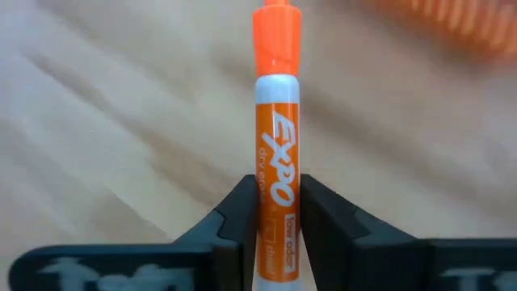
What is the lateral distance, with direction, from the gripper tips to the orange marker at (277, 18)? I need it in millimeters. Tell me briefly.
Answer: Maybe 3 millimeters to the left.
Vertically, in the tool's frame, how far is it from the tool tip's line to the orange marker at (277, 18)? I need it in millimeters. Tell me briefly.
Answer: Move 64 millimeters up.
tcp to the orange marker at (277, 18) along the approach axis, how far
I need it in millimeters. Tell me briefly.
Answer: 7 millimeters from the fingertips.
